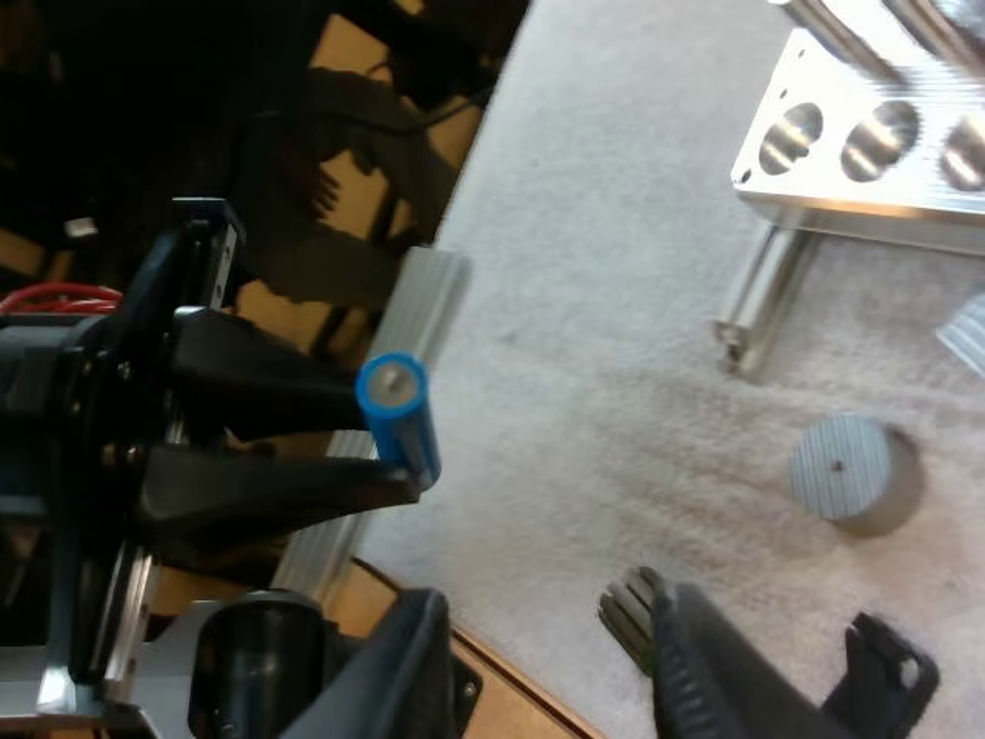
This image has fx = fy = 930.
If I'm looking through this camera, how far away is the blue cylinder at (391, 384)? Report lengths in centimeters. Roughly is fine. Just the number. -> 24
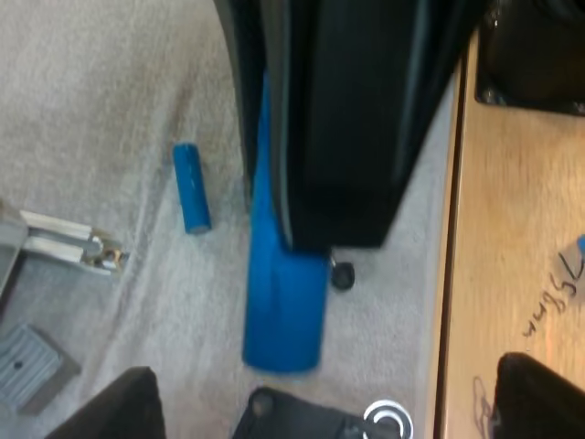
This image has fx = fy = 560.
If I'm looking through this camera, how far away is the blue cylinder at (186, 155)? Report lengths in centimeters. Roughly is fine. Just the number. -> 39
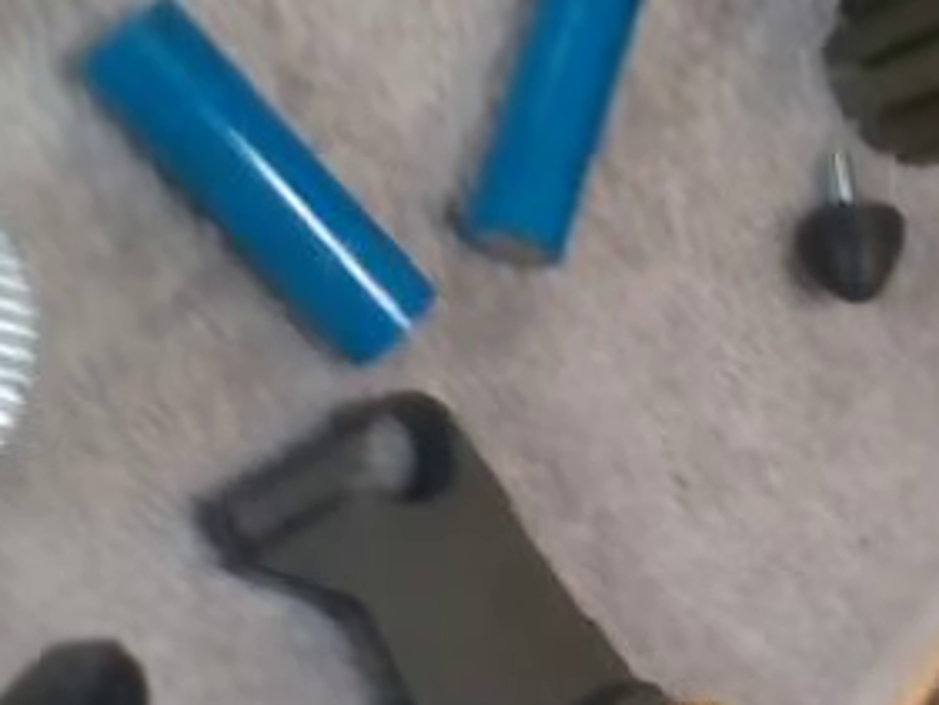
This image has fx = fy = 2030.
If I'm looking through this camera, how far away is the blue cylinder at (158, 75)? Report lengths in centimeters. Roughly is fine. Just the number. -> 30
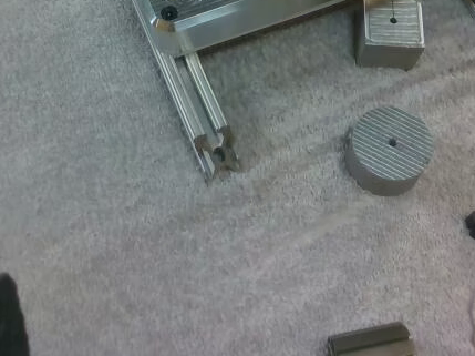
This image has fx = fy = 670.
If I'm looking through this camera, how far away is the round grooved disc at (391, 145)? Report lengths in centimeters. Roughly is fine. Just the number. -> 41
